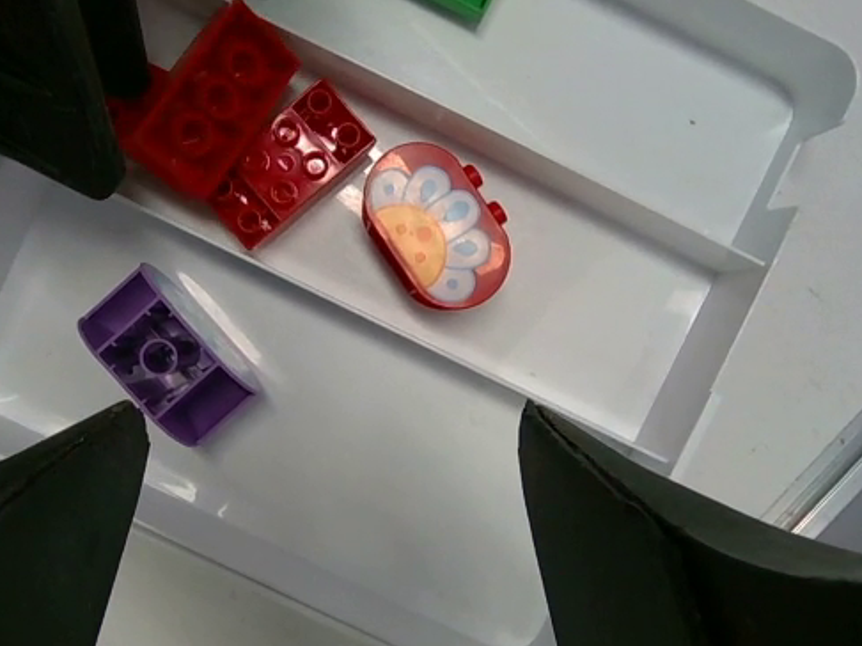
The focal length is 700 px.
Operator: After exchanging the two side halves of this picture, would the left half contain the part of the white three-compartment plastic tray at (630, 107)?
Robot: yes
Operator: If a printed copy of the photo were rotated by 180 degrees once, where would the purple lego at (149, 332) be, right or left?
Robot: right
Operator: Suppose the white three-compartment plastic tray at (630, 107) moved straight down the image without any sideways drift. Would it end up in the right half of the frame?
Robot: yes
